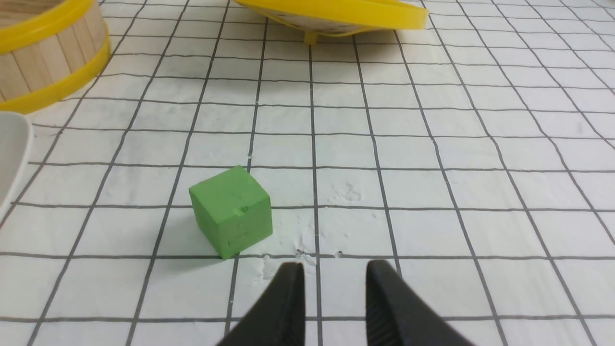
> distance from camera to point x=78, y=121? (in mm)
347 mm.
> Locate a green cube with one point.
x=232, y=211
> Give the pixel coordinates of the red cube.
Not found.
